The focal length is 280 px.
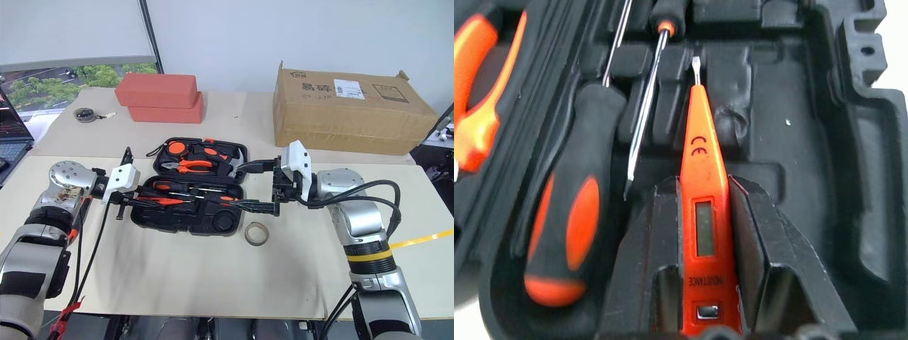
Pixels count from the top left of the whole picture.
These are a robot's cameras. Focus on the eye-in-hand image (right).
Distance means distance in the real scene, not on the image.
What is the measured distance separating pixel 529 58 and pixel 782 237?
140 mm

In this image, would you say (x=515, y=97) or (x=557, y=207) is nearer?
(x=557, y=207)

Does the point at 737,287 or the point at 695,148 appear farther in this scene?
the point at 695,148

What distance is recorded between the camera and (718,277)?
0.247 ft

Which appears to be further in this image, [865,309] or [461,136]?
[461,136]

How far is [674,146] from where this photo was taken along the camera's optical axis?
0.122m

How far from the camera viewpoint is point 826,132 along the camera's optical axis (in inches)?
4.74

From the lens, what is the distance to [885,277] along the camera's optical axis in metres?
0.087

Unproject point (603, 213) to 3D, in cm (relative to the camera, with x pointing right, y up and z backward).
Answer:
(-3.1, -1.7, -11.1)

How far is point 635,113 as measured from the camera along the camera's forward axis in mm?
125

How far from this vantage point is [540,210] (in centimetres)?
10.7

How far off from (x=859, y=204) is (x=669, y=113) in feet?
0.265

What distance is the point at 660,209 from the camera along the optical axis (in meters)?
0.072

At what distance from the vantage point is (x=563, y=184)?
4.17 inches

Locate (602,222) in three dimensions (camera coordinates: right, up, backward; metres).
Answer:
(-0.031, -0.020, -0.110)

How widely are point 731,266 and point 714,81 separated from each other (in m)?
0.078

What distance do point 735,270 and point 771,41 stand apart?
0.120 m
